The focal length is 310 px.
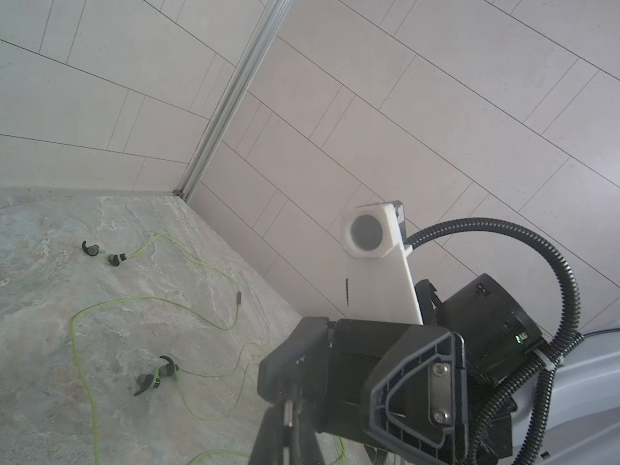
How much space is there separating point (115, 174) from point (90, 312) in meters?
0.331

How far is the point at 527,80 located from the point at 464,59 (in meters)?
0.113

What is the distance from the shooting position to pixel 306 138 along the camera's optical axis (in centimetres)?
71.0

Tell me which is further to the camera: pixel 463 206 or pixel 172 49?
pixel 463 206

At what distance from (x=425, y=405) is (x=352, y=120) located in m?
0.607

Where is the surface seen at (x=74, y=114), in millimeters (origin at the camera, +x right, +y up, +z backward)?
(-374, 175, -464)

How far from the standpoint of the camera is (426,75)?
0.630 m

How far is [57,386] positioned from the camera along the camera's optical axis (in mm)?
281

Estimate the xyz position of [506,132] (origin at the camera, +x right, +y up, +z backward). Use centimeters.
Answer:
(36.0, 17.3, -60.8)

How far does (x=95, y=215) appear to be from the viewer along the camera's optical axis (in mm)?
504

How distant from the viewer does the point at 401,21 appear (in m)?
0.631

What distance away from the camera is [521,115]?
0.598 meters

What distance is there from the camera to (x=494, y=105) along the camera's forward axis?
0.608 meters

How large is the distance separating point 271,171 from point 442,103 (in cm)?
38.1

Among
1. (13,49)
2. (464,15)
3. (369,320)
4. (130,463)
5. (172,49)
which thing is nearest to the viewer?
(369,320)

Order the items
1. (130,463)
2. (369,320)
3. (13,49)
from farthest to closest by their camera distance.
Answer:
(13,49)
(130,463)
(369,320)

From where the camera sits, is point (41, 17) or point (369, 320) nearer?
point (369, 320)

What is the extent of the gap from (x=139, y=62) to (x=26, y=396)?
1.566 feet

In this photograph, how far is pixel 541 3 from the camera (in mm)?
572

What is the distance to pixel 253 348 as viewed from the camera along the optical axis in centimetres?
50.1

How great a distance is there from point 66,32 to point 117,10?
77 millimetres

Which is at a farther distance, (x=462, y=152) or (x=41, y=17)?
(x=462, y=152)

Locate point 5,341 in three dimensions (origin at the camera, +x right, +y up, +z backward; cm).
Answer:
(-30.4, -10.1, -28.0)
